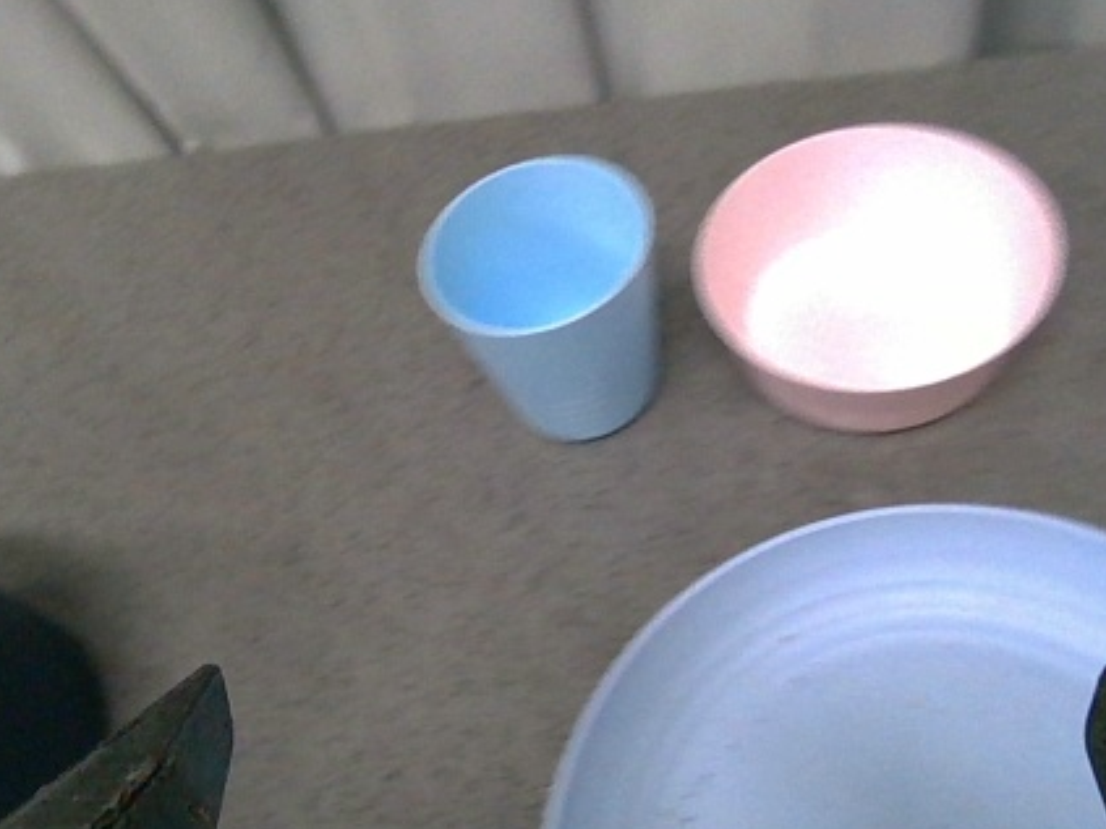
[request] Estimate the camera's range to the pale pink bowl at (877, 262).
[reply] Somewhere near 399 mm.
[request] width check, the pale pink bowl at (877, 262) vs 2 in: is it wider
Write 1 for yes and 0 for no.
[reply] 1
